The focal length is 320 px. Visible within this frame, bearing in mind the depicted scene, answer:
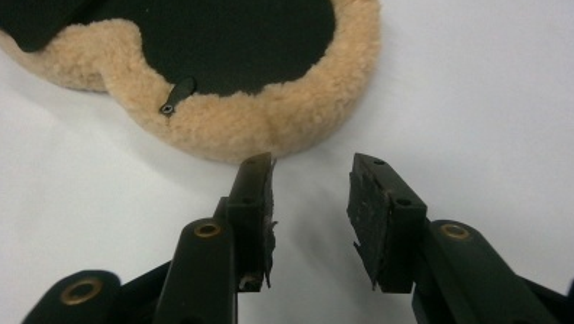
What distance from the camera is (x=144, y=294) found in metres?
0.062

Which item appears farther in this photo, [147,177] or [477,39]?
[477,39]

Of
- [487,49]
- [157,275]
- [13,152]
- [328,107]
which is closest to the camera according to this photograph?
[157,275]

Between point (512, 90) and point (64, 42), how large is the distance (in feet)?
0.709

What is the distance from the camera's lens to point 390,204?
0.074 metres

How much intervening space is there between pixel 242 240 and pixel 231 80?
7.9 cm

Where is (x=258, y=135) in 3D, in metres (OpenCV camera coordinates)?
(-0.011, -0.010, 0.120)

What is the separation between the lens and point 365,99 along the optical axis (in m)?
0.159

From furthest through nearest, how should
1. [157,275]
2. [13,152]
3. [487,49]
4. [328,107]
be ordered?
[487,49], [13,152], [328,107], [157,275]

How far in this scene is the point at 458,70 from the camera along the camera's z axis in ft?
0.544

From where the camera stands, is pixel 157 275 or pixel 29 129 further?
pixel 29 129

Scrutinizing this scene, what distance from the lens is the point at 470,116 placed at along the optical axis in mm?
153

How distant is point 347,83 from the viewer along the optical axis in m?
0.127

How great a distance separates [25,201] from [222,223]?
12.4cm

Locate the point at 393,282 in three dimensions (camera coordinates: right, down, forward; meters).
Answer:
(0.026, 0.029, 0.076)

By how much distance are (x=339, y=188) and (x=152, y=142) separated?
9.1cm

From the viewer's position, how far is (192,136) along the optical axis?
0.399 feet

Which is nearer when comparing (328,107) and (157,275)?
(157,275)

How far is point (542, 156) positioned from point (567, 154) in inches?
0.44

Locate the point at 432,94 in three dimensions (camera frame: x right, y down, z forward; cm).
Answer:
(7.3, -3.4, 16.0)

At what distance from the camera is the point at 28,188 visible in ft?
0.466

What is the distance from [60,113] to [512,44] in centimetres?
24.3

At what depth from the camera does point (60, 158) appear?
14.8 centimetres
